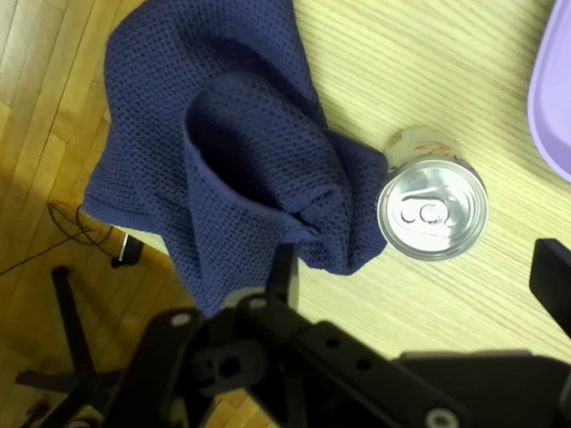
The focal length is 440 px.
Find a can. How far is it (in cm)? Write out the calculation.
Position in the image: (433, 197)
Opposite edges: (383, 187), (487, 203)
Size in pixels = √((487 − 383)² + (203 − 187)²) = 105 px
Actual size ≈ 5.0 cm
Depth = focal length × actual size ÷ size in pixels = 440 × 5.0 ÷ 105 = 21.0 cm
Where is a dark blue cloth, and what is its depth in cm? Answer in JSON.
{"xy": [227, 174], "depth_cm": 28.4}
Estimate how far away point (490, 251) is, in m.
0.322
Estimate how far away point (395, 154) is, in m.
0.267
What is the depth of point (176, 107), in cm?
28.3
